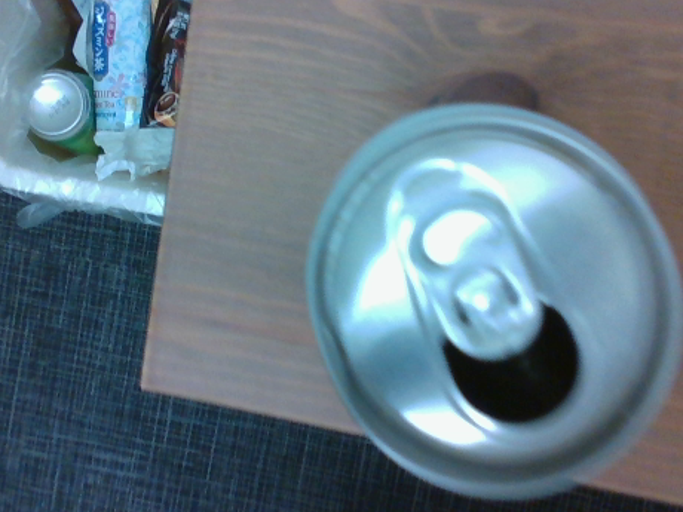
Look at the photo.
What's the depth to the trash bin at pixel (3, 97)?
675 millimeters.

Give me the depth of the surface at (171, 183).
286 millimeters.

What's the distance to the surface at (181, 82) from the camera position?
282 millimeters.

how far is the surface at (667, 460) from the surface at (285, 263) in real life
130 millimeters.

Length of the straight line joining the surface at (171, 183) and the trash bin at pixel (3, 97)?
450 millimeters.

